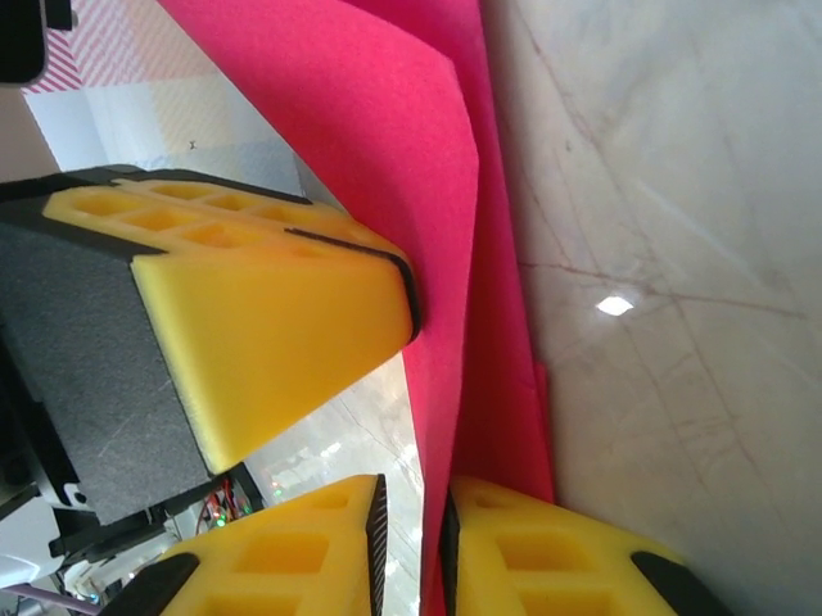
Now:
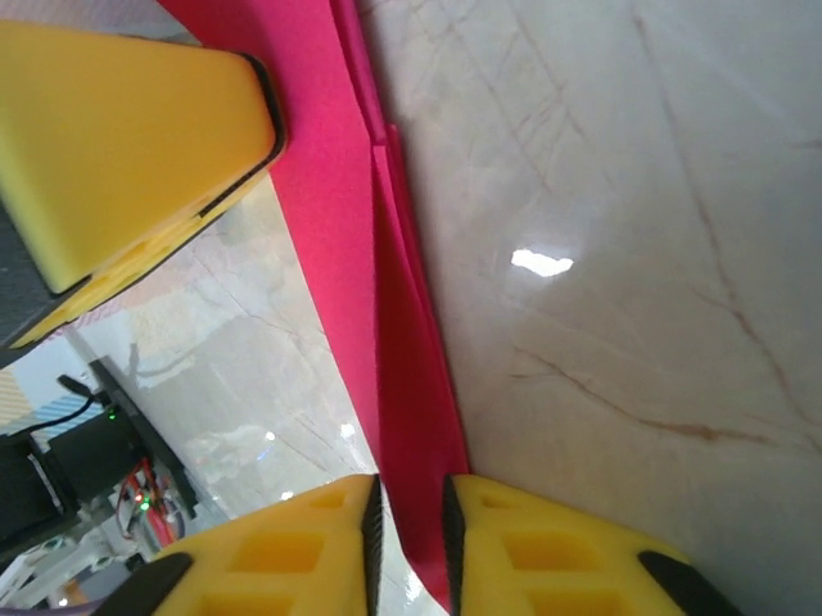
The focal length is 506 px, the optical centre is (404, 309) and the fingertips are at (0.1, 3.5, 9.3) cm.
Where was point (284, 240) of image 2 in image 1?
[402, 387]
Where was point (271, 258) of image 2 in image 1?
[389, 395]
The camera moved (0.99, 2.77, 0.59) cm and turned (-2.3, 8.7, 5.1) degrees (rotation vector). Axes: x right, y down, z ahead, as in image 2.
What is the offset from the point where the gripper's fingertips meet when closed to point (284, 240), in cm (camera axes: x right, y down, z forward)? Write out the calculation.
In image 1: (402, 387)
Lens distortion: small
With the camera's turn undone = (402, 387) rotated by (2.3, -8.7, -5.1) degrees = (331, 370)
Disparity in y = 370 - 240 = 130 px
Pixels from centre = 370 - 309 = 61 px
Depth = (focal length * move down - pixels from centre * move ahead) / disparity = (506 * 2.77 - 61 * 0.59) / 130 = (1401.62 - 35.99) / 130 = 1365.63 / 130 = 10.5 cm
Right of the camera = (x - centre x) * depth / focal length = (284 - 404) * 10.5 / 506 = -2.5 cm
Down from the camera = (y - centre y) * depth / focal length = (240 - 309) * 10.5 / 506 = -1.4 cm
Offset = (right, down, depth) - fingertips = (-2.5, -1.4, 10.5) - (0.1, 3.5, 9.3) = (-2.6, -4.9, 1.2) cm
Between the fingers? no
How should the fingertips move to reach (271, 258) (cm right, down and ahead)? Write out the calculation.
In image 1: (389, 395)
Lens distortion: small
With the camera's turn undone = (389, 395) rotated by (2.3, -8.7, -5.1) degrees = (319, 380)
Disparity in y = 380 - 258 = 122 px
Pixels from centre = 380 - 309 = 71 px
Depth = (focal length * move down - pixels from centre * move ahead) / disparity = (506 * 2.77 - 71 * 0.59) / 122 = (1401.62 - 41.89) / 122 = 1359.73 / 122 = 11.1 cm
Right of the camera = (x - centre x) * depth / focal length = (271 - 404) * 11.1 / 506 = -2.9 cm
Down from the camera = (y - centre y) * depth / focal length = (258 - 309) * 11.1 / 506 = -1.1 cm
Offset = (right, down, depth) - fingertips = (-2.9, -1.1, 11.1) - (0.1, 3.5, 9.3) = (-3.0, -4.6, 1.8) cm
Between the fingers? no
